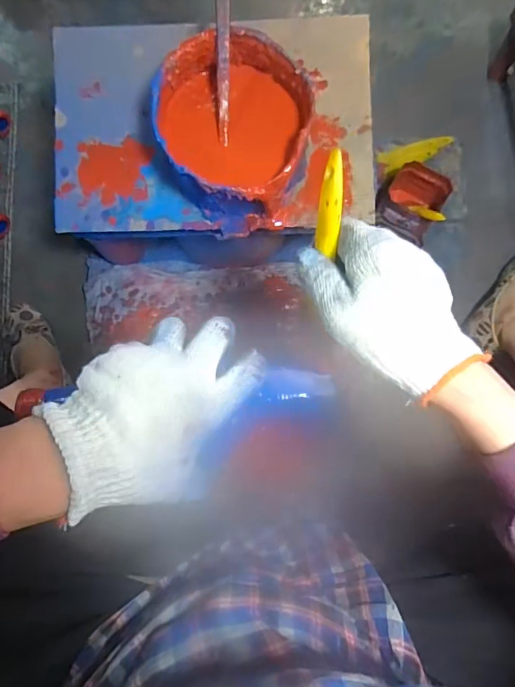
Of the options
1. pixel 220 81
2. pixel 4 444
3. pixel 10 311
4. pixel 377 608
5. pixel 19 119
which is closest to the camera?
pixel 4 444

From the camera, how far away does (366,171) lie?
527 mm

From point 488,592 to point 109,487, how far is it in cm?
30.6

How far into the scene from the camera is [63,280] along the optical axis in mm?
772

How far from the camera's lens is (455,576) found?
1.231ft

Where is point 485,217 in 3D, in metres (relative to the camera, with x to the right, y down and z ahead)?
(0.395, -0.219, 0.786)

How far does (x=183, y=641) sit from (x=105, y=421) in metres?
0.174

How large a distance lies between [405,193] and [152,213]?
0.438 meters

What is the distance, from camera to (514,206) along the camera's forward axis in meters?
0.784

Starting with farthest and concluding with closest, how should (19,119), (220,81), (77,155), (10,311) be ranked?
(19,119) → (10,311) → (77,155) → (220,81)

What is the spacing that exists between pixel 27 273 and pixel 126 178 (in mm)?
342

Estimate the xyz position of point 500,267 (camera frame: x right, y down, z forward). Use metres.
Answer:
(0.411, -0.129, 0.769)

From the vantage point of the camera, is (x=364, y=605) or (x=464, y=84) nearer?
(x=364, y=605)

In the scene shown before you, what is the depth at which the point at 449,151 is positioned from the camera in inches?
31.06

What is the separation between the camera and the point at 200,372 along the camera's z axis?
0.924 ft

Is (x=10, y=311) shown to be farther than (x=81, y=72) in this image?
Yes

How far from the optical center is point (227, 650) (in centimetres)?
30.2

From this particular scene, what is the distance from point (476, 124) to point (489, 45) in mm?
169

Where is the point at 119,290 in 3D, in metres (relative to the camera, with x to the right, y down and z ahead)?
(-0.226, -0.087, 0.742)

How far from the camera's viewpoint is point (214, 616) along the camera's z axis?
320 millimetres

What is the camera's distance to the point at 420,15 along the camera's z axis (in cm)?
85.1

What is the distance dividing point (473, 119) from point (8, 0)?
2.905ft

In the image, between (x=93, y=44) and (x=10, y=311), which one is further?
(x=10, y=311)
